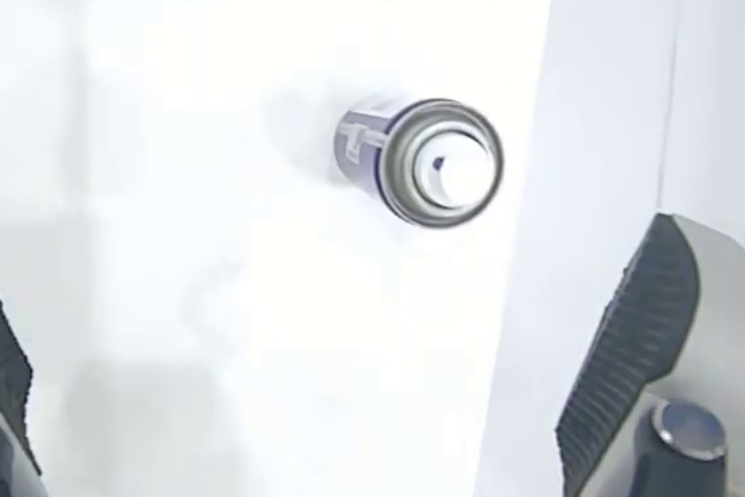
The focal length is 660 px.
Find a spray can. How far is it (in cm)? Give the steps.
Position in the image: (427, 159)
Edge pixels: (418, 100), (418, 224)
Apparent size = 224 - 100 = 124 px
Actual size ≈ 4.0 cm
Depth = focal length × actual size / apparent size = 660 × 4.0 / 124 = 21.3 cm
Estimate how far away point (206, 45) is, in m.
0.28
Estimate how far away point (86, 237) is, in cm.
29.2
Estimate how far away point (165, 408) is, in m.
0.32
